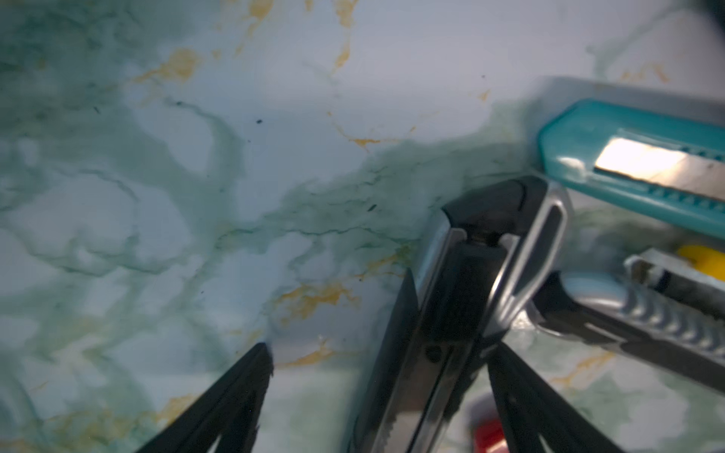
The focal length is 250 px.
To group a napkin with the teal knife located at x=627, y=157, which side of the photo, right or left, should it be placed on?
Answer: Right.
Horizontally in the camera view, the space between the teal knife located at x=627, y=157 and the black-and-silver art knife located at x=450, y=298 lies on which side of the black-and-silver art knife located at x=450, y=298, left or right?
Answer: Right.
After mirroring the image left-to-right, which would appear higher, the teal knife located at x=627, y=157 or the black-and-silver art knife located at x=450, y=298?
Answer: The teal knife.
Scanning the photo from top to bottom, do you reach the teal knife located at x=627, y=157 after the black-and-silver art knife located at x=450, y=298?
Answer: No.
